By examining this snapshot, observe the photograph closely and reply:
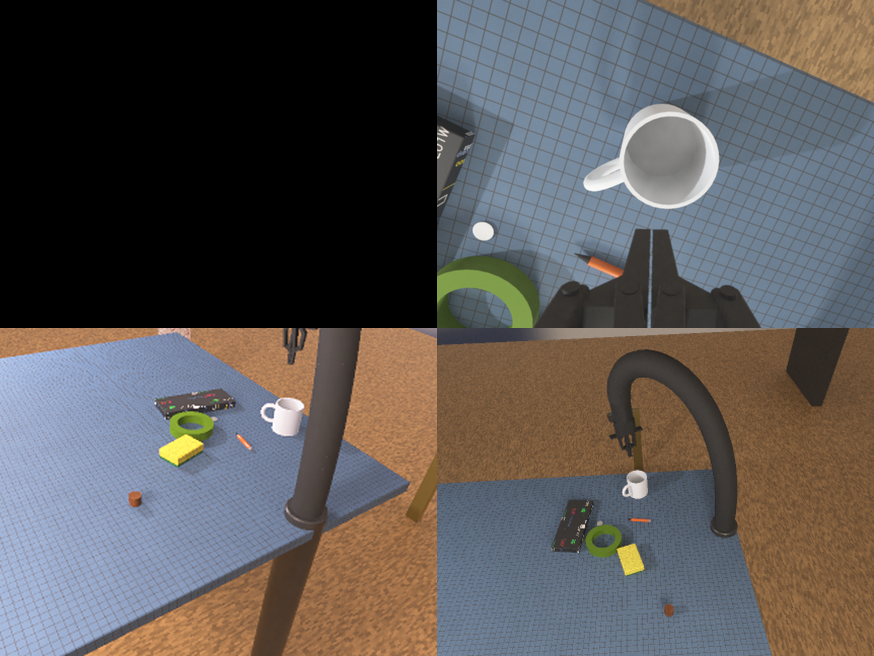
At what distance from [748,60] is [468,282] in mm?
338

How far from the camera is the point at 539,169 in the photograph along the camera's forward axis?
29.6 centimetres

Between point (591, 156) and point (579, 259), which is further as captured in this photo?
point (579, 259)

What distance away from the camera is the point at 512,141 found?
28.8 cm

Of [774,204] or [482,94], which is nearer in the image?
[482,94]

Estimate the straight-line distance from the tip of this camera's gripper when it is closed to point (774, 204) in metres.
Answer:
0.23

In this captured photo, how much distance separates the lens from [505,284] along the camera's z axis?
0.984 feet

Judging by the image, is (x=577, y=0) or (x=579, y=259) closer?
(x=577, y=0)

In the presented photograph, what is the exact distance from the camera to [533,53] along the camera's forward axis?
0.883 ft

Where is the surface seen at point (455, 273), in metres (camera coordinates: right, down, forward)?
(-0.191, 0.104, 0.294)

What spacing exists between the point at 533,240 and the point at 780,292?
27.8cm

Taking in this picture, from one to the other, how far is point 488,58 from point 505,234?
16.9 cm

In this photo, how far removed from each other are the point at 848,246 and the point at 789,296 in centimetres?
8.5

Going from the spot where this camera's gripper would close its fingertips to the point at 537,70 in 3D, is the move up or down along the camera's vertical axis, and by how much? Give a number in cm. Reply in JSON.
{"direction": "up", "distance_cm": 11.4}

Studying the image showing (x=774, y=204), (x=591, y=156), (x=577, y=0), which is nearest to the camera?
(x=577, y=0)

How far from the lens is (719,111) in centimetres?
29.2

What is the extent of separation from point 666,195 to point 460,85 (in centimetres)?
20.6

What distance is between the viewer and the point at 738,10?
1149 millimetres

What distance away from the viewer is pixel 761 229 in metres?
0.33

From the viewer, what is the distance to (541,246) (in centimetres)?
31.8

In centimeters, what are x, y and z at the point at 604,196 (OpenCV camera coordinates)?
(-5.1, 3.2, 30.8)

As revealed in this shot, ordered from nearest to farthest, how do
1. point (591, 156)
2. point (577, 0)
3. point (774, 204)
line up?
point (577, 0) → point (591, 156) → point (774, 204)

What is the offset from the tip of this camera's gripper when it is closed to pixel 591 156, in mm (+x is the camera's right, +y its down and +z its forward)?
(-59, -37, 174)

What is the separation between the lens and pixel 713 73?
283 millimetres

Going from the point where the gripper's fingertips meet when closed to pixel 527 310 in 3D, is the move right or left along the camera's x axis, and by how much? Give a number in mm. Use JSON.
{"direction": "left", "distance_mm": 127}

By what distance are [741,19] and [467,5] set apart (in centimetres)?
110.2

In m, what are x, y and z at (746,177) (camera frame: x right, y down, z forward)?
(0.092, 0.013, 0.311)
